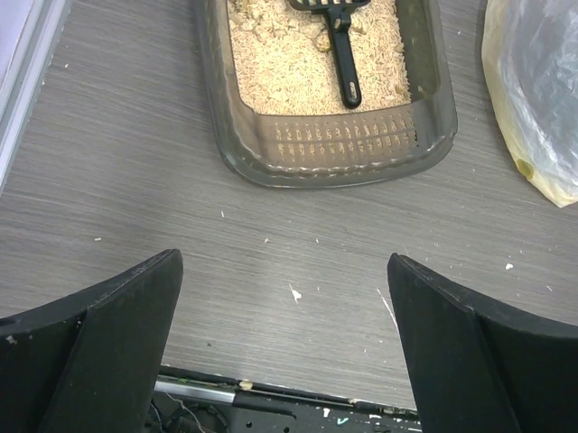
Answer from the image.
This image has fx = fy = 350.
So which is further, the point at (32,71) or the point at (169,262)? point at (32,71)
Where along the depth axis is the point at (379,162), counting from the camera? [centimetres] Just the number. 34.4
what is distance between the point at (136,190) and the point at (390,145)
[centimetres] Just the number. 26.8
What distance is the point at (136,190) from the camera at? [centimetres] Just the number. 37.6
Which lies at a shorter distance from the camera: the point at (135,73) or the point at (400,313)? point at (400,313)
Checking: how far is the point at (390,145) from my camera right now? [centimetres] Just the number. 34.9
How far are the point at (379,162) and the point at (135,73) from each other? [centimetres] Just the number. 28.5
